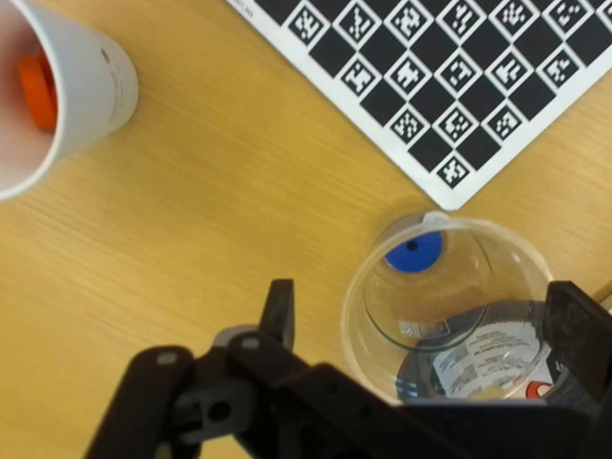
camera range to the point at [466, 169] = 279 millimeters.
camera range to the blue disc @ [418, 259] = 302 millimeters.
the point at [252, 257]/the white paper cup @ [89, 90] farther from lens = The point at [252, 257].
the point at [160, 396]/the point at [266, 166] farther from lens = The point at [266, 166].
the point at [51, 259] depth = 321 millimeters.
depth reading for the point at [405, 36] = 257 millimeters.
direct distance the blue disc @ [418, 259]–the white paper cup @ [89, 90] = 207 millimeters.
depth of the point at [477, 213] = 295 millimeters.
